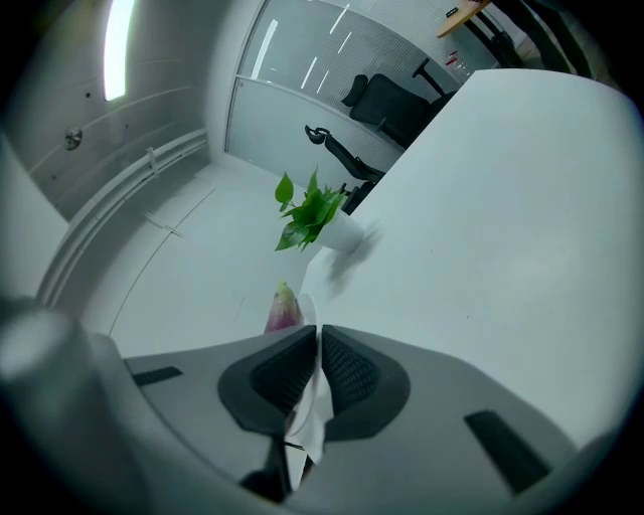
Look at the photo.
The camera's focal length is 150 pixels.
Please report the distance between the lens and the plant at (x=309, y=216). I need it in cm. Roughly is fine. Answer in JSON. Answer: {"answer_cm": 32}
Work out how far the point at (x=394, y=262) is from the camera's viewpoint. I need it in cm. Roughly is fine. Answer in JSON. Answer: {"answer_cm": 22}
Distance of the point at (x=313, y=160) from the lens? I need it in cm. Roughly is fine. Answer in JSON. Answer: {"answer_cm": 179}
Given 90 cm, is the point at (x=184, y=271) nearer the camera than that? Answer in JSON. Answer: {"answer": false}
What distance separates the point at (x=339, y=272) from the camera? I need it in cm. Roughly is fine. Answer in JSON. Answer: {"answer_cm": 39}
